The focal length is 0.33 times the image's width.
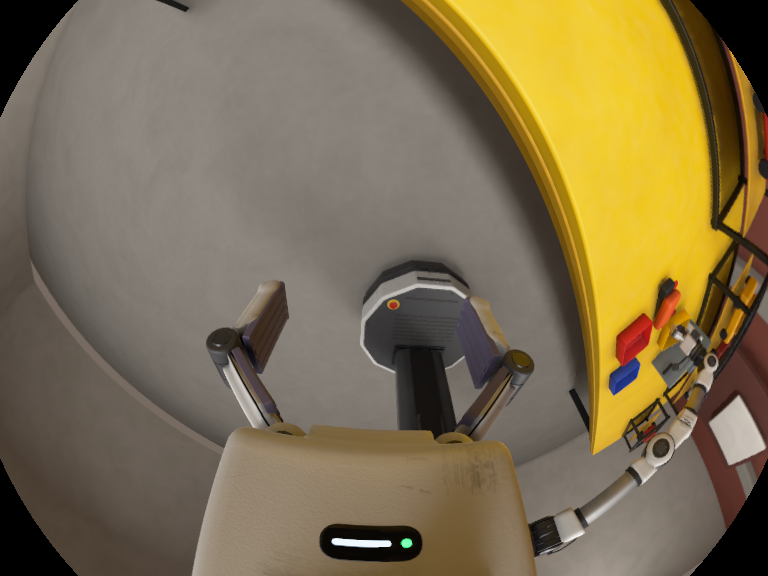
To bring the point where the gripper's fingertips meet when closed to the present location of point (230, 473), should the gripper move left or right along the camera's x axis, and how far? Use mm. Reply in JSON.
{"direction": "left", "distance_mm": 27}

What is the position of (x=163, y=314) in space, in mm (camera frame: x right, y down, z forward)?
(-1630, 196, 1365)

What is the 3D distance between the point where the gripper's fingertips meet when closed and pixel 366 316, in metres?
0.907

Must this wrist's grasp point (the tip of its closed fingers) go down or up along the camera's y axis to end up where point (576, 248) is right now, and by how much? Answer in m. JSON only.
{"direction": "up", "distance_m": 0.085}

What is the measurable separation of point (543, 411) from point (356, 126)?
2.989 metres

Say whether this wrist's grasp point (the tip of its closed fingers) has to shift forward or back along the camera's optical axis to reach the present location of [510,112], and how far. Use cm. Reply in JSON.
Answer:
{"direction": "forward", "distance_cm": 14.4}

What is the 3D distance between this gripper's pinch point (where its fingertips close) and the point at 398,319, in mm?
915

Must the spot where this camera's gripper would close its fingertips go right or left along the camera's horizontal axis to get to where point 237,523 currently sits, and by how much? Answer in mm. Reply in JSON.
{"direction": "left", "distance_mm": 23}

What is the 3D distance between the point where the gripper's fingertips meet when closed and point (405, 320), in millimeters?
922

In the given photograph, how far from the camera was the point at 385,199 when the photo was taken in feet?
3.352

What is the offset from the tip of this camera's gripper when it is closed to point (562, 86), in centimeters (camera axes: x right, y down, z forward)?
(25.1, -28.8, 7.0)

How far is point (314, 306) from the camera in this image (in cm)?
131.9

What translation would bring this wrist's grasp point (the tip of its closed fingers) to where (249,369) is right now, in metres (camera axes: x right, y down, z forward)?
(-0.042, 0.018, -0.059)

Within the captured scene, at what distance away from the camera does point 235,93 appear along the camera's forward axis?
721 mm

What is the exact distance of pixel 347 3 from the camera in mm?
534

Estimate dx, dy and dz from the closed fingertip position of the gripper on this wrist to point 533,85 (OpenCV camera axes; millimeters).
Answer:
(201, -275, 78)

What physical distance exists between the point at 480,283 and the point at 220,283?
4.692ft

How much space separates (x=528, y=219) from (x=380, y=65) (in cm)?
95.1

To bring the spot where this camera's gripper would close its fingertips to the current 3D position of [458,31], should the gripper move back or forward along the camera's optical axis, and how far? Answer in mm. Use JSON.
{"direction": "forward", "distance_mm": 70}

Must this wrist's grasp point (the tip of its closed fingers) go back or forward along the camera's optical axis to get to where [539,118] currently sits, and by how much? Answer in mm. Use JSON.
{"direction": "forward", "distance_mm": 104}
